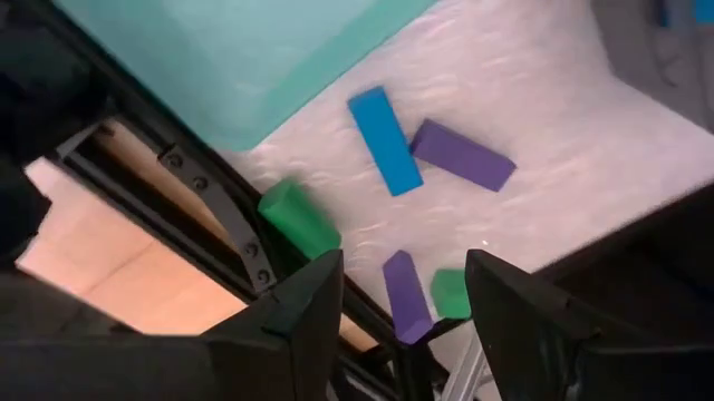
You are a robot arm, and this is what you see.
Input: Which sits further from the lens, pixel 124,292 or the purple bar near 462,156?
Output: Pixel 124,292.
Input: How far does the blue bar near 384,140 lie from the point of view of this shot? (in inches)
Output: 9.4 in.
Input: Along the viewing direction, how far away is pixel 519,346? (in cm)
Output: 7.4 cm.
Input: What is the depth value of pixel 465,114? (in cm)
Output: 25.0 cm.
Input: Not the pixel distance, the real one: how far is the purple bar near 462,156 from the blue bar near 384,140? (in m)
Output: 0.058 m.
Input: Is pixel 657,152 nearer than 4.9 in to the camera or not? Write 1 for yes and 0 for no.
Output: 0
